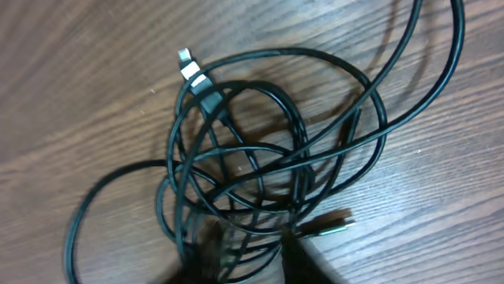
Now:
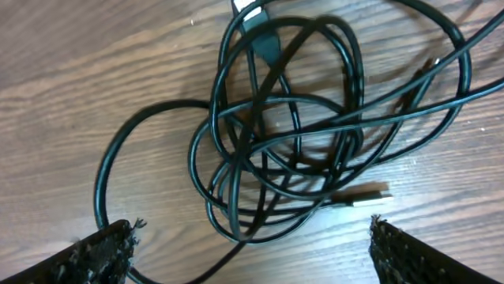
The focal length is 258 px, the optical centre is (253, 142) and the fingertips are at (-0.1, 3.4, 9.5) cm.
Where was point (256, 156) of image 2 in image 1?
[222, 199]
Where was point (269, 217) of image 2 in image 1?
[243, 256]
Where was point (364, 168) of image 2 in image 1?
[320, 199]
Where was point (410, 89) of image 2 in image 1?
[341, 126]
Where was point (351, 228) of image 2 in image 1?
[327, 256]
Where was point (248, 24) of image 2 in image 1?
[196, 89]
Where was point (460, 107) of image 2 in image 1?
[384, 137]
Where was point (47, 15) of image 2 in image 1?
[34, 98]
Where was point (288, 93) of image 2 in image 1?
[241, 141]
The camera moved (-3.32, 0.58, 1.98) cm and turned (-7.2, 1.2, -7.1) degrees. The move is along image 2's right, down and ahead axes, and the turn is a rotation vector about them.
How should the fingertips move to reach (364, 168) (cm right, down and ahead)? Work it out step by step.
In image 1: (320, 199)
Lens distortion: small
Without the rotation = (320, 199) rotated by (7.2, -1.2, 7.1) degrees = (308, 173)
Parallax in x = 308 - 364 = -56 px
Pixels from centre = 308 - 253 = 55 px
Depth = (focal length · move right - pixels from centre · move ahead) / parallax = (258 · (-3.32) - 55 · 1.98) / (-56) = (-856.56 - 108.9) / (-56) = -965.46 / (-56) = 17.2 cm
Right of the camera = (x - centre x) · depth / focal length = (364 - 253) · 17.2 / 258 = 7.4 cm
Down from the camera = (y - centre y) · depth / focal length = (168 - 142) · 17.2 / 258 = 1.7 cm
From the fingertips = (right, down, depth) - fingertips = (7.4, 1.7, 17.2) - (-0.1, 3.4, 9.5) = (7.5, -1.7, 7.7) cm
Between the fingers? no
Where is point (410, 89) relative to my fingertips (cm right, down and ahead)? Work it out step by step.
In image 1: (341, 126)
Lens distortion: small
Without the rotation = (341, 126) rotated by (7.2, -1.2, 7.1) degrees = (339, 104)
Parallax in x = 339 - 410 = -71 px
Pixels from centre = 339 - 253 = 86 px
Depth = (focal length · move right - pixels from centre · move ahead) / parallax = (258 · (-3.32) - 86 · 1.98) / (-71) = (-856.56 - 170.28) / (-71) = -1026.84 / (-71) = 14.5 cm
Right of the camera = (x - centre x) · depth / focal length = (410 - 253) · 14.5 / 258 = 8.8 cm
Down from the camera = (y - centre y) · depth / focal length = (89 - 142) · 14.5 / 258 = -3.0 cm
From the fingertips = (right, down, depth) - fingertips = (8.8, -3.0, 14.5) - (-0.1, 3.4, 9.5) = (8.9, -6.4, 5.0) cm
Between the fingers? no
